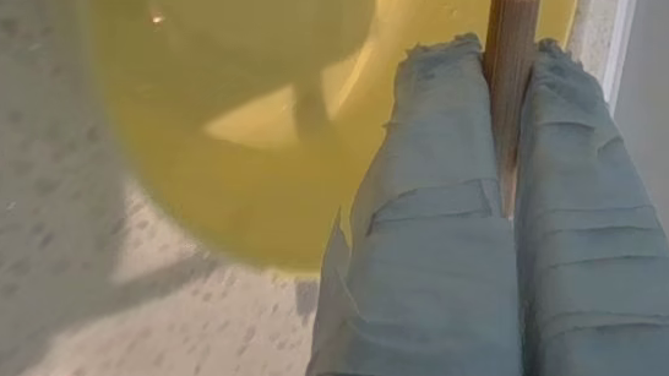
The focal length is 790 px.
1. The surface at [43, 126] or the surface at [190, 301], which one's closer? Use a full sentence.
Between the surface at [190, 301] and the surface at [43, 126], the one closer to the camera is the surface at [43, 126].
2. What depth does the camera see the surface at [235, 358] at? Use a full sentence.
The surface at [235, 358] has a depth from the camera of 22.7 centimeters.
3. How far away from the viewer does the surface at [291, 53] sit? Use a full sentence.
Along the camera's viewing axis, the surface at [291, 53] is 18.8 centimeters out.
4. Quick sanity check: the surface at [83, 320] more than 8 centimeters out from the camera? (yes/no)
yes
